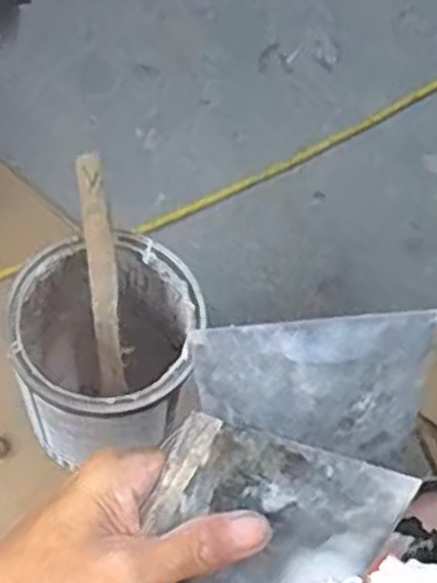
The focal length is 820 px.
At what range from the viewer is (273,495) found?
1.053 ft

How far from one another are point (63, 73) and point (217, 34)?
20.2cm

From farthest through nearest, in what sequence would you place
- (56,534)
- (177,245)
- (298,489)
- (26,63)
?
1. (26,63)
2. (177,245)
3. (298,489)
4. (56,534)

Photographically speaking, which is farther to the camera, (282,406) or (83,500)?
(282,406)

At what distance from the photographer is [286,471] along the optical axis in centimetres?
32.1

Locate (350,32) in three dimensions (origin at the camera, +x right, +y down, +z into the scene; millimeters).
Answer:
(164, -322, 1089)

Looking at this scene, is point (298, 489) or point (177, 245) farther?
point (177, 245)

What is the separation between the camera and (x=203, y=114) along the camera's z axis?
102.6 centimetres

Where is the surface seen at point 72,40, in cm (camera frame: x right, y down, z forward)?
(-18.6, -31.4, 106.6)

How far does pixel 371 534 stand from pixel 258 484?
54mm

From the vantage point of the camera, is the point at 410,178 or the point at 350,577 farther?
the point at 410,178

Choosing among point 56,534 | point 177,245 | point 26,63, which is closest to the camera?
point 56,534

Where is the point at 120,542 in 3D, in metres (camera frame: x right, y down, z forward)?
(-0.036, 0.093, 0.293)

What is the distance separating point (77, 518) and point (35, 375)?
350mm

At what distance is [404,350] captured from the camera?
34.6 cm

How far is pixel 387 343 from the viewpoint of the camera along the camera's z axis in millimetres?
344

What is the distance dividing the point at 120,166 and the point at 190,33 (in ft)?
0.75

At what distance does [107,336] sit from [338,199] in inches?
14.61

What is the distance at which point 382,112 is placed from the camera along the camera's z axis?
1.04m

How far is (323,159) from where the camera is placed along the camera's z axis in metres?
0.99

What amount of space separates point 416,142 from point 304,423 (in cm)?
75.1

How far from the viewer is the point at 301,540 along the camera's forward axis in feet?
1.07

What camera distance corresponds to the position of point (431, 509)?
0.60m
